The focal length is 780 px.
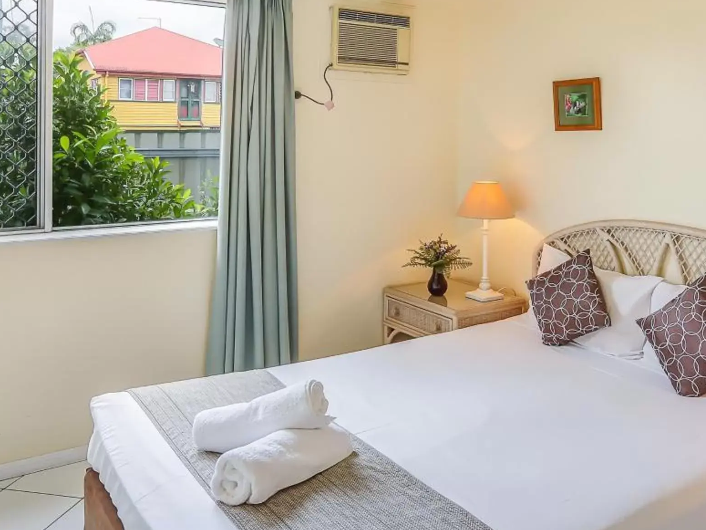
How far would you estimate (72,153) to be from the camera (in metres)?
3.67

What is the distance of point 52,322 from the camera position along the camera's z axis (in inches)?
141

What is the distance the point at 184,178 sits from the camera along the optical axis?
394cm

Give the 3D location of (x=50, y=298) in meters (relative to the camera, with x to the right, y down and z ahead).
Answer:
(-1.31, 0.15, 3.57)

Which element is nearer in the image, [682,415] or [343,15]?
[682,415]

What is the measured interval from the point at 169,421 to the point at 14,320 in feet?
4.20

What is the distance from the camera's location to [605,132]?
364cm

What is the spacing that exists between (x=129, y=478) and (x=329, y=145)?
237 centimetres

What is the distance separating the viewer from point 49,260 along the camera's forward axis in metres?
3.55

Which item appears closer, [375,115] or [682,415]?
[682,415]

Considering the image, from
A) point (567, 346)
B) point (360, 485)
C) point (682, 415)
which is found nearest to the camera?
point (360, 485)

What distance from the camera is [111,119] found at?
12.3 ft

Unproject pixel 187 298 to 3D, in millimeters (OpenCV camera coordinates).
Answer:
(-801, 173, 3918)

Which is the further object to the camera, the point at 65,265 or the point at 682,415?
the point at 65,265

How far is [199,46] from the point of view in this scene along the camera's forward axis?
391 centimetres

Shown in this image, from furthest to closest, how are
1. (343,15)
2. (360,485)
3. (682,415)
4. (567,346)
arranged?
(343,15), (567,346), (682,415), (360,485)

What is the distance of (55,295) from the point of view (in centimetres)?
358

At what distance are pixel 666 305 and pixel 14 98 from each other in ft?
9.37

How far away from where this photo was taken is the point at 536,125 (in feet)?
13.3

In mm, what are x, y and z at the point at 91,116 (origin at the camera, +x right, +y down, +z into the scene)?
(-1165, -658, 3705)

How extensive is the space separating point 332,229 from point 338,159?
37 cm

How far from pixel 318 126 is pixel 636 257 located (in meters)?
1.75

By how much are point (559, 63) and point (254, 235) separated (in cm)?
174
